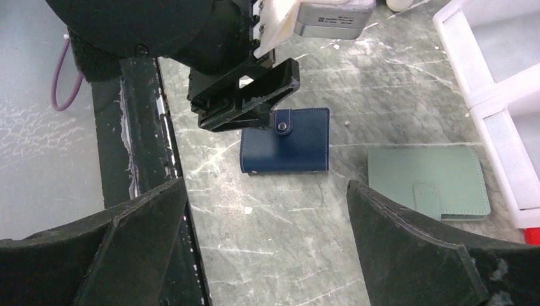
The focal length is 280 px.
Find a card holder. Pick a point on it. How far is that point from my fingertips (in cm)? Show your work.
Where the fingertips would meet: at (264, 186), depth ≈ 14.9 cm
Card holder: at (286, 148), depth ≈ 32.0 cm
Forward = object depth - fingertip depth = 32.0 - 14.9 = 17.1 cm
Right of the fingertips ≈ 1.9 cm
Down from the fingertips ≈ -2.3 cm
Distance = √(forward² + right² + down²) = √(17.1² + 1.9² + (-2.3)²) = 17.4 cm
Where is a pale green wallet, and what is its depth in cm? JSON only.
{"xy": [428, 178], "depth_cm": 27.2}
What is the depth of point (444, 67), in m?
0.330
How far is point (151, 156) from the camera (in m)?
0.394
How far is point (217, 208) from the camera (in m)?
0.348
